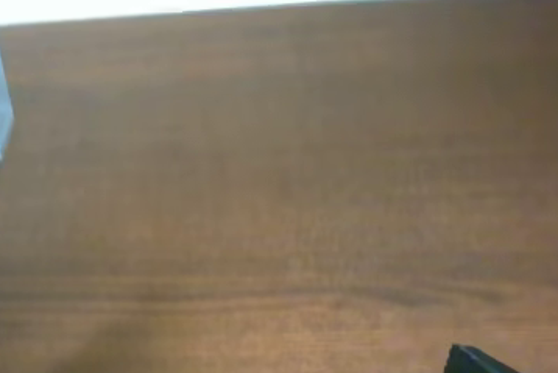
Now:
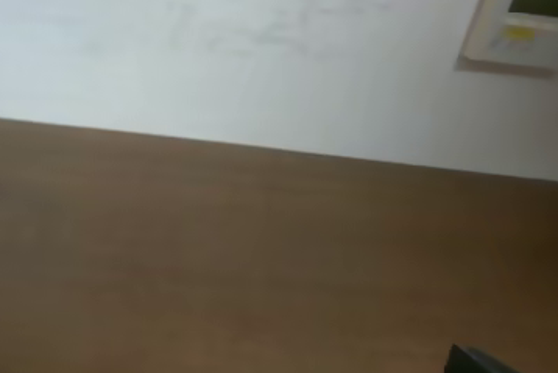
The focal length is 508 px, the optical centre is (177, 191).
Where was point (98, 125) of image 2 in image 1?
[121, 12]
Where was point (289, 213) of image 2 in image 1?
[323, 72]
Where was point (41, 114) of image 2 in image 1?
[63, 11]
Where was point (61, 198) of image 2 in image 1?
[98, 95]
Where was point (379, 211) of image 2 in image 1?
[419, 55]
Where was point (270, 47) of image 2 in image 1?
out of view
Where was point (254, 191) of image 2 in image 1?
[287, 54]
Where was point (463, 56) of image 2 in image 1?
out of view
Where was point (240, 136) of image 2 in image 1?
out of view
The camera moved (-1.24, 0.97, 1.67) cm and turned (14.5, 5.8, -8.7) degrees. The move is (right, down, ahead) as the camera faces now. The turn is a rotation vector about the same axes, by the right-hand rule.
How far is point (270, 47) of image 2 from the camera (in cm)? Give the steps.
Same point in image 1: out of view, so can't triangulate
Depth by eye ≈ 57.8 cm
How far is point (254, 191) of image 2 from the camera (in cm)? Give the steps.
Same point in image 1: (287, 54)
Lens distortion: small
Corrected for the turn = (287, 54) rotated by (-14.5, -5.8, 8.7) degrees = (240, 200)
Parallax in x = 240 - 254 = -14 px
Pixels from centre = 240 - 177 = 63 px
Depth = (focal length × move right - pixels from centre × move ahead) / parallax = (508 × (-1.24) - 63 × 1.67) / (-14) = (-629.92 - 105.21) / (-14) = -735.13 / (-14) = 52.5 cm
